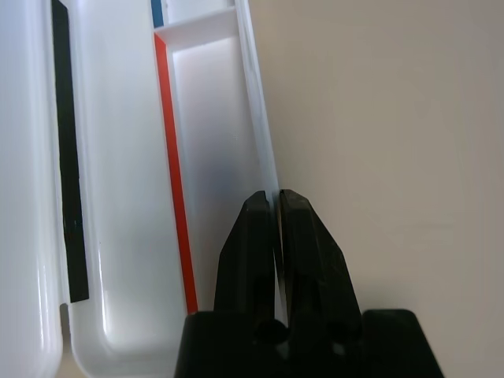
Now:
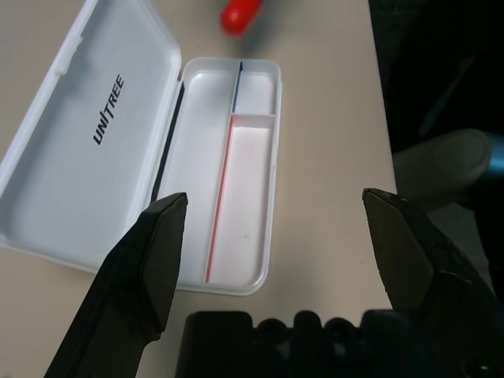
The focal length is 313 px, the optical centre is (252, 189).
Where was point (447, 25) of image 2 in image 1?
out of view
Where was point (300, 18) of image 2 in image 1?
out of view
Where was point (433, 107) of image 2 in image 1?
out of view
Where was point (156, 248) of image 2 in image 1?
on the gripper
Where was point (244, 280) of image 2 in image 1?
hidden
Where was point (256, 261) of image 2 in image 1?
hidden
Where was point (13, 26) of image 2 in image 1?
out of view
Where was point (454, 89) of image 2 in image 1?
out of view
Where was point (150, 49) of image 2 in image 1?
out of view
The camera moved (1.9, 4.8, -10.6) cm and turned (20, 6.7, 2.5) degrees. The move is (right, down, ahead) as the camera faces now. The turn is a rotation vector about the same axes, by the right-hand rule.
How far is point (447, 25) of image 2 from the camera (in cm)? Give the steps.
Match in image 1: out of view, so can't triangulate
Estimated depth ≈ 69.6 cm
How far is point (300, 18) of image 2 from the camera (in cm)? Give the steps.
Match in image 1: out of view, so can't triangulate
Estimated depth ≈ 33.0 cm
